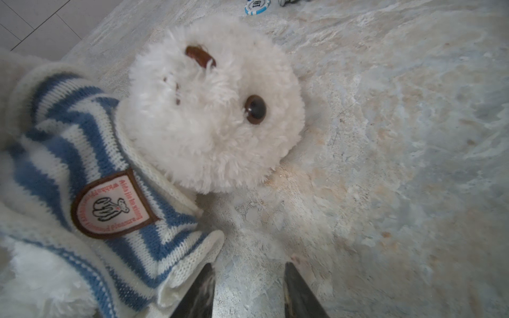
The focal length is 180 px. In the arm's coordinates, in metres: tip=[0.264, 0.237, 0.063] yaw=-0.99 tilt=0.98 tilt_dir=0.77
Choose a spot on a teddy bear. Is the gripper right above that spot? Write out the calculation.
Teddy bear: pixel (108, 164)
Going straight down, the gripper lands at: (261, 273)
Gap right in the picture: about -0.066 m
Gap up in the picture: about 0.051 m
Picture right, in the arm's axes = (cos(yaw), sin(yaw)) = (cos(-0.99), sin(-0.99)) = (0.549, -0.836)
Picture up, in the arm's axes = (-sin(yaw), cos(yaw)) = (0.836, 0.549)
Move = gap right * picture right + gap up * picture up = -0.066 * (0.549, -0.836) + 0.051 * (0.836, 0.549) = (0.006, 0.083) m
New position = tip + move = (0.264, 0.237) + (0.006, 0.083) = (0.270, 0.320) m
Length of the move = sqrt(0.006^2 + 0.083^2) = 0.083 m
Lined up (within 0.02 m)? 0.083 >= 0.02, so no
